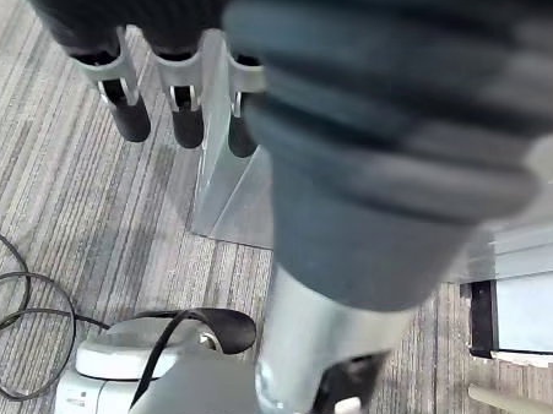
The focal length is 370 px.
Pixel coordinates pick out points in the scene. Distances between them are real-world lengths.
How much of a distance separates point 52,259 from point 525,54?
0.61 m

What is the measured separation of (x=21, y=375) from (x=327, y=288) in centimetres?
58.9

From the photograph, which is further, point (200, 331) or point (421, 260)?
point (200, 331)

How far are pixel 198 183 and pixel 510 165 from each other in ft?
1.88

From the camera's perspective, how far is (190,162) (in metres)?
0.62

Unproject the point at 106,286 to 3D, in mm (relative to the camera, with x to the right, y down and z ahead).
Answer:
(-257, 119, 530)

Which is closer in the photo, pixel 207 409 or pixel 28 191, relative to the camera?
pixel 207 409

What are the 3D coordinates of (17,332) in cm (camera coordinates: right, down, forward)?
(-36.6, 17.8, 48.7)

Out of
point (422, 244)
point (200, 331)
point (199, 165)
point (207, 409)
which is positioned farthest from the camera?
point (199, 165)

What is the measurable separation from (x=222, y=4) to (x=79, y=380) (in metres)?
0.31

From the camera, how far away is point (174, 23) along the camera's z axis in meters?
0.09

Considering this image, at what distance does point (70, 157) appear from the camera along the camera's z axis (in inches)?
22.66

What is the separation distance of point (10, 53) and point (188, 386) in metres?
0.70

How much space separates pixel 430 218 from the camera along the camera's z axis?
0.06 meters

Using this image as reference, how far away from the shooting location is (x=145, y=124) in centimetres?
17.6

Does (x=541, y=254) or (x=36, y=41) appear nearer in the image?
(x=541, y=254)

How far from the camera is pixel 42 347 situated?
489 millimetres

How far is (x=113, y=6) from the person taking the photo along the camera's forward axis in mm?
77

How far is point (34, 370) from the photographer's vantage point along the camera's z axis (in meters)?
0.48

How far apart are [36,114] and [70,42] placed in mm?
611

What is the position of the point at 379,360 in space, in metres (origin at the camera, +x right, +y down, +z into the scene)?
(0.021, 0.031, 0.076)

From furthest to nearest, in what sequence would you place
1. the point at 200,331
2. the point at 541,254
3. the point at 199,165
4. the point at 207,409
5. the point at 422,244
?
the point at 199,165, the point at 541,254, the point at 200,331, the point at 207,409, the point at 422,244

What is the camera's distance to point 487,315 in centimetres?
65.5
